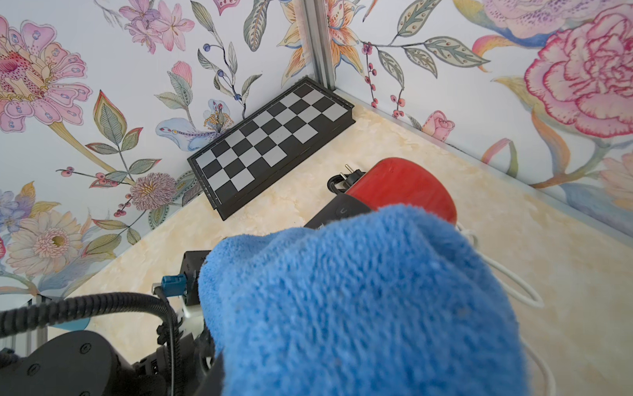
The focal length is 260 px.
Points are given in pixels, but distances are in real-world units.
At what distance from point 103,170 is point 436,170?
56.9 centimetres

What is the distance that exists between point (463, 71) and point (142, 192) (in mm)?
584

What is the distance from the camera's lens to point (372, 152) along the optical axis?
49.2 centimetres

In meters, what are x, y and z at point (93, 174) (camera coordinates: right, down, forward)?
(-0.392, -0.039, 0.416)

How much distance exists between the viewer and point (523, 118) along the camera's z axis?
14.93 inches

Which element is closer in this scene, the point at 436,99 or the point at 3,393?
the point at 3,393

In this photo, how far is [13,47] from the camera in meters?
0.289

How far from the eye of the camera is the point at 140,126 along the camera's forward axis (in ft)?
1.412

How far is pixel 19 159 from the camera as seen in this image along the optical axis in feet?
1.121

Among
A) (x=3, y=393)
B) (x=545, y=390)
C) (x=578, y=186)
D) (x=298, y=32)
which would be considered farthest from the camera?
(x=298, y=32)

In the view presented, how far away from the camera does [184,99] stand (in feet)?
1.505

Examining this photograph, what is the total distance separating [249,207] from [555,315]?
0.425 metres

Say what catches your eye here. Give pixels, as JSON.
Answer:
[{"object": "blue cloth", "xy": [366, 318]}]

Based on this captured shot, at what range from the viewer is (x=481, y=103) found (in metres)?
0.407

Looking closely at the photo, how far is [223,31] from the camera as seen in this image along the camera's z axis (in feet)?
1.458

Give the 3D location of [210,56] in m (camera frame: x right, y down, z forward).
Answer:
(-0.192, -0.236, 0.450)

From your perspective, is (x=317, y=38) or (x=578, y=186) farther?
(x=317, y=38)

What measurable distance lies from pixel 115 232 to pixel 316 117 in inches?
18.19
